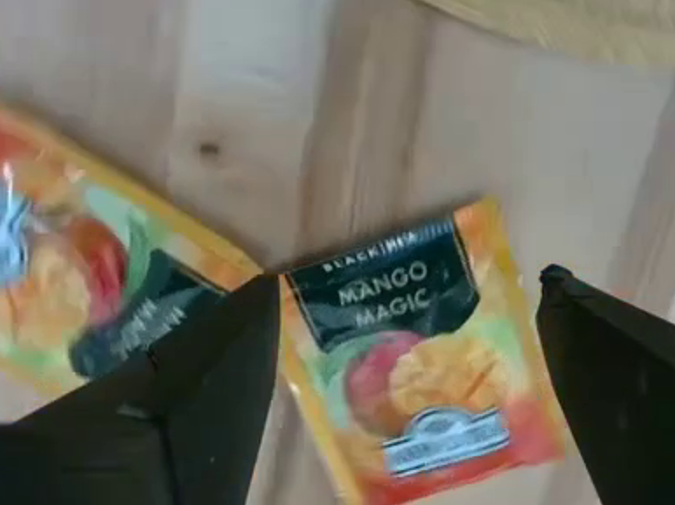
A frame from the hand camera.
How far is the orange tea packet at pixel (418, 355) from me, looking through this camera in centimeters? Answer: roughly 14.6 centimetres
